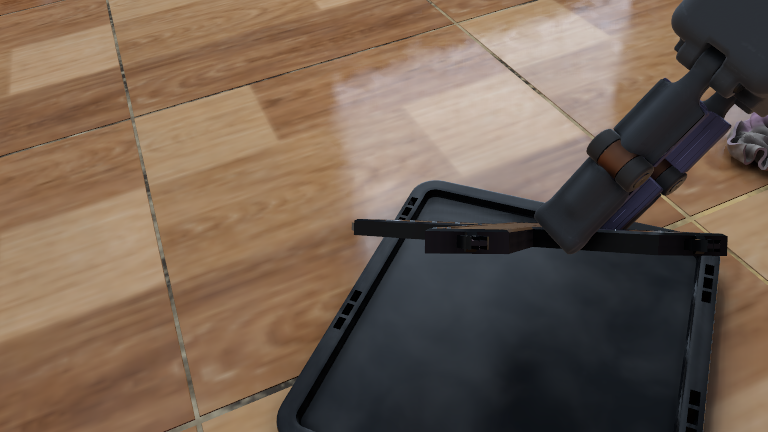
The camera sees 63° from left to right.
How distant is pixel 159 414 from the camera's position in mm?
415

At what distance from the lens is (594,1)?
78.5 cm

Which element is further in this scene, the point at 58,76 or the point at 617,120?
the point at 58,76

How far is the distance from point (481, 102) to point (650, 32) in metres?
0.236

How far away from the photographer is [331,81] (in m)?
0.704

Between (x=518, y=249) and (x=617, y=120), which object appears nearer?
(x=518, y=249)

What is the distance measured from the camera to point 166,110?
692 mm

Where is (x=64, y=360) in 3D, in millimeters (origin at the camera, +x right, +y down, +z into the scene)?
(-233, 105, 455)

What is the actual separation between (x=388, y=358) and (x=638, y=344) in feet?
0.537

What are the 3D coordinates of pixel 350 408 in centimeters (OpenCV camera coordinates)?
(-2.1, 12.1, 39.3)

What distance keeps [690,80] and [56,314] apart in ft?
1.530

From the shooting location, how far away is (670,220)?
1.638 feet

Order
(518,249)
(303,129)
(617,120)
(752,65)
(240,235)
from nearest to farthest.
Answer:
(752,65), (518,249), (240,235), (617,120), (303,129)

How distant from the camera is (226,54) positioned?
0.775m

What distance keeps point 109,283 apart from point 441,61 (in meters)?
0.424

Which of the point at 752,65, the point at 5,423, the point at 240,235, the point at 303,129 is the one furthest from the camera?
the point at 303,129

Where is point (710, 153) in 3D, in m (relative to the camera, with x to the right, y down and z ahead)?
(0.290, -0.055, 0.554)

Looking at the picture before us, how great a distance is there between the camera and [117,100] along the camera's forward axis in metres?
0.718

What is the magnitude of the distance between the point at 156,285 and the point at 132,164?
0.178m

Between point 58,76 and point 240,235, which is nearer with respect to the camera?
point 240,235

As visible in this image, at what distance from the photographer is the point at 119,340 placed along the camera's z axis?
46.4 cm

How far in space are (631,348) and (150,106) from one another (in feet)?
1.829

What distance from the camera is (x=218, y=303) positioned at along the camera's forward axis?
0.481 meters
